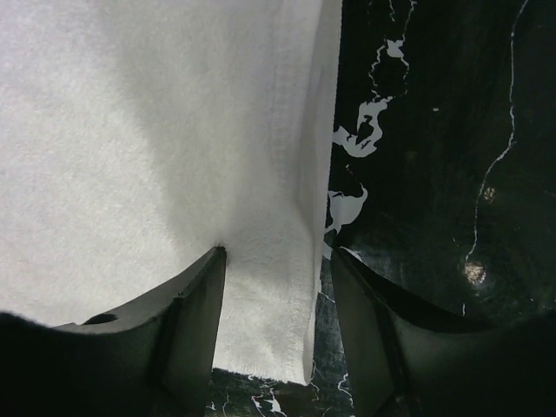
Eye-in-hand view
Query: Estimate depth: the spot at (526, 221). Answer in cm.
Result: I'd say 12.8 cm.
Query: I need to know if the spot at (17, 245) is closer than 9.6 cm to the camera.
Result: No.
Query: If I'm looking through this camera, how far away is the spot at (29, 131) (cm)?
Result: Somewhere near 13.0 cm.
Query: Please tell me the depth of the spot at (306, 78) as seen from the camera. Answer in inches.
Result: 4.3 in, roughly.
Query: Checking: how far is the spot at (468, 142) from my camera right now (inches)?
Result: Estimated at 4.6 in.
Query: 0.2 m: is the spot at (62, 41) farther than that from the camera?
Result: No.
